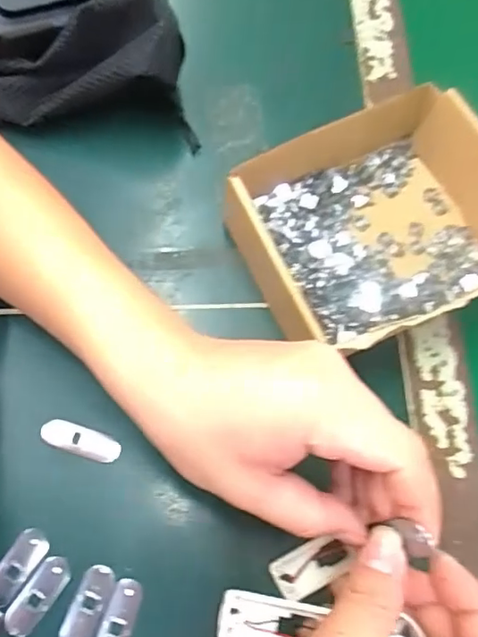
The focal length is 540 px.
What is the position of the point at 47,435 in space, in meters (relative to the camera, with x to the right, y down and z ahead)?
(-0.127, 0.078, 0.339)

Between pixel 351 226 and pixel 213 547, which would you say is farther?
pixel 351 226

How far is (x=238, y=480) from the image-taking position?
0.238m

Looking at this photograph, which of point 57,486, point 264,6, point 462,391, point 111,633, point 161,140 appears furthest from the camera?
point 264,6

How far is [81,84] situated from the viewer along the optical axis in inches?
15.68

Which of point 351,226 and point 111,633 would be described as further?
point 351,226

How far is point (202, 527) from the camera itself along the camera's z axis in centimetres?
33.1

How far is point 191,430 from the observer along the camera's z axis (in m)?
0.237

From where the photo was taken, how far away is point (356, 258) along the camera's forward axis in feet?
1.330

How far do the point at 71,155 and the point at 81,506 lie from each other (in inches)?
10.37

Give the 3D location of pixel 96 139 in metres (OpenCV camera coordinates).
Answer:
(-0.113, -0.137, 0.426)

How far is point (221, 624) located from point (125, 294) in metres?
0.171

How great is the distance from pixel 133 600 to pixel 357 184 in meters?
0.331

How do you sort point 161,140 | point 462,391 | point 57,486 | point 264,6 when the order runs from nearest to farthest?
point 57,486 < point 462,391 < point 161,140 < point 264,6

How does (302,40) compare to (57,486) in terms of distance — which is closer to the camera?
(57,486)

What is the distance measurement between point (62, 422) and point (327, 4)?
1.434ft

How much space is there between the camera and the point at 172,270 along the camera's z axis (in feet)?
1.290

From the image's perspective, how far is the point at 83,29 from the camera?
39.4 cm

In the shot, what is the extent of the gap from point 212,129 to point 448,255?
0.658 ft

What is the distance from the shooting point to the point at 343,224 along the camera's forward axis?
41.4 cm

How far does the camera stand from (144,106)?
0.433m

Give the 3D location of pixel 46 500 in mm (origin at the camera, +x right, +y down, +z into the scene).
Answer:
(-124, 117, 324)

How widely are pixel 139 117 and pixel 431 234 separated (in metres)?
0.236
